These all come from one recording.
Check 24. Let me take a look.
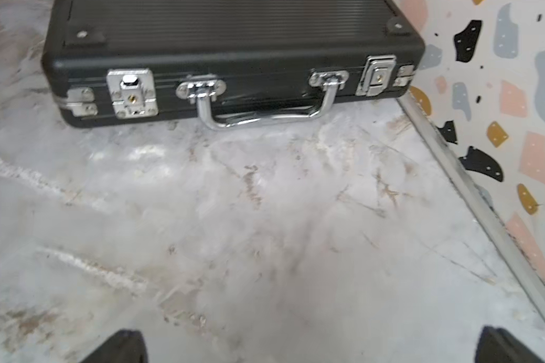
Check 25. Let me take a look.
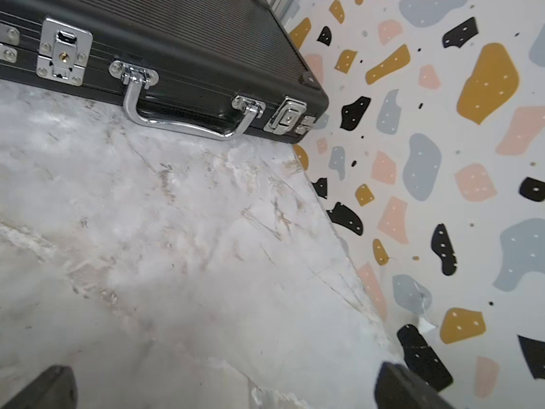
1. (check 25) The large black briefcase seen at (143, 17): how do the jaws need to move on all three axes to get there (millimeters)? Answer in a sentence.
The displacement from the fingertips to the large black briefcase seen at (143, 17) in the end-effector frame is 64 mm left, 94 mm up and 202 mm forward.
